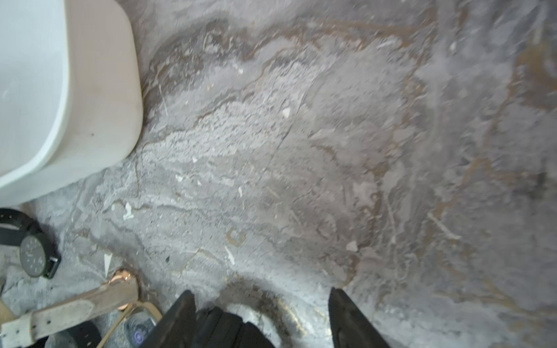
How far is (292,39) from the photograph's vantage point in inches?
6.07

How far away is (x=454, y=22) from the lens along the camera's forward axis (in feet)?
0.416

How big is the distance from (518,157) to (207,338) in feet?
0.607

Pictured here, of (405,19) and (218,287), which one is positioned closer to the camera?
(405,19)

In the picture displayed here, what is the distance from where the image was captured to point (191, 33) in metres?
0.179

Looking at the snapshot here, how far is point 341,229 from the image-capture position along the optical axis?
0.138 metres

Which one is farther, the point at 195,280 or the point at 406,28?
the point at 195,280

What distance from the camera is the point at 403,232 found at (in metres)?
0.128

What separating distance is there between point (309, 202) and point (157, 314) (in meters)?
0.146

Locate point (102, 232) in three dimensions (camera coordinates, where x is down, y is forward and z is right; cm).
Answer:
(5.1, 20.0, -16.5)

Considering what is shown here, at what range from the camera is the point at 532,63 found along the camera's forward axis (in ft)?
0.382

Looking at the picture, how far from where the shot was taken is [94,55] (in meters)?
0.145

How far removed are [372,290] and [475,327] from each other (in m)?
0.046

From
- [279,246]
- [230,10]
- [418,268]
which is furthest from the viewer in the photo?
[230,10]

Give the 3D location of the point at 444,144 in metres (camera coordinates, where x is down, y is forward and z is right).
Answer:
(-0.015, 0.125, 0.087)

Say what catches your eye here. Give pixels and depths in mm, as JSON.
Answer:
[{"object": "chunky black watch", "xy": [233, 336], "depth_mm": 131}, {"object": "pale buckled strap", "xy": [66, 309], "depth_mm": 139}]

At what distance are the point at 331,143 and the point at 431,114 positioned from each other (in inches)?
2.11

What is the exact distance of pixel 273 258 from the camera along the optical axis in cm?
14.9
